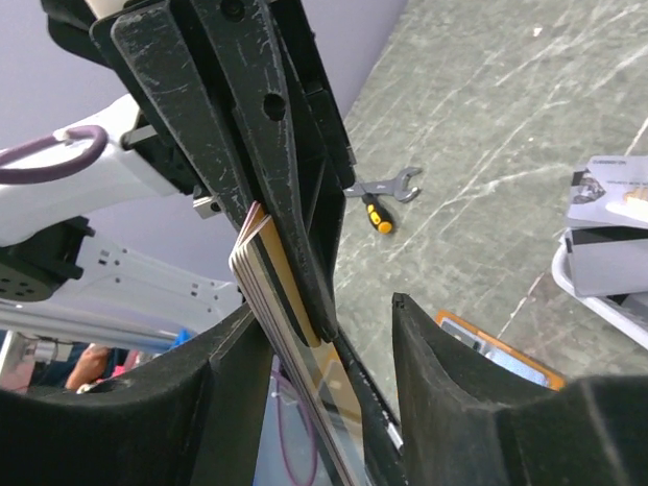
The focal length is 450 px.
| point [152, 301] distance from lens (cm) | 50.4 |
| point [384, 240] distance from lens (cm) | 60.7 |
| point [129, 341] distance from lens (cm) | 83.9 |
| point [453, 79] distance from lens (cm) | 58.5 |
